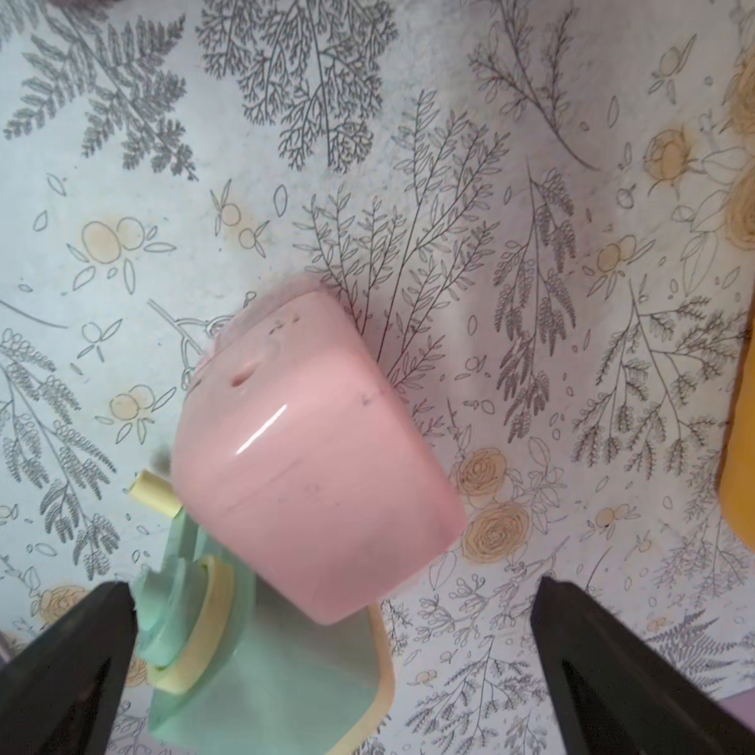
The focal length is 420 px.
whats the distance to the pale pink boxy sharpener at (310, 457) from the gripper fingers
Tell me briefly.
Approximately 0.03 m.
